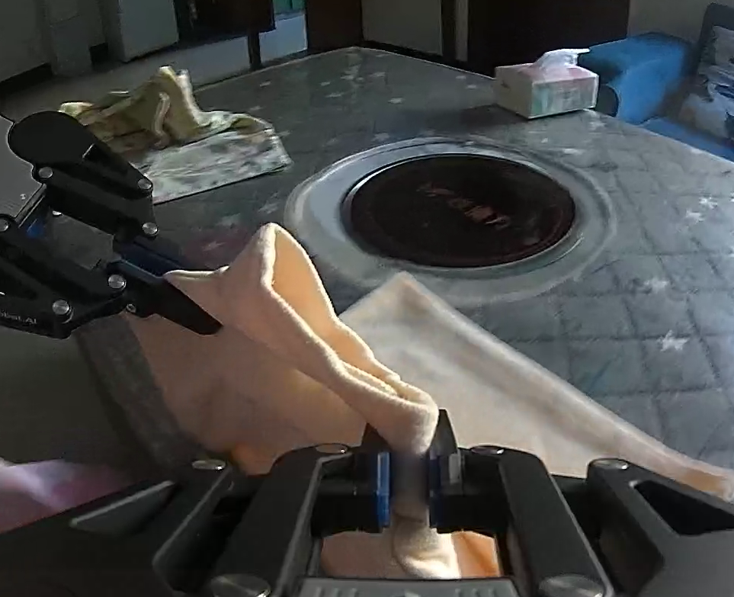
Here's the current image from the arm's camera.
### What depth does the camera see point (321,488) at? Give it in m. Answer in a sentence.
From the viewpoint of this photo, point (321,488) is 0.091 meters away.

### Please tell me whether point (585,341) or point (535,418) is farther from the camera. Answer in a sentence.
Comparing point (585,341) with point (535,418), the object at greater depth is point (585,341).

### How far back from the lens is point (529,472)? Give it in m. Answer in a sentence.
The photo places point (529,472) at a depth of 0.087 meters.

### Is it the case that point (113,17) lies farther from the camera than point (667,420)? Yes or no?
yes

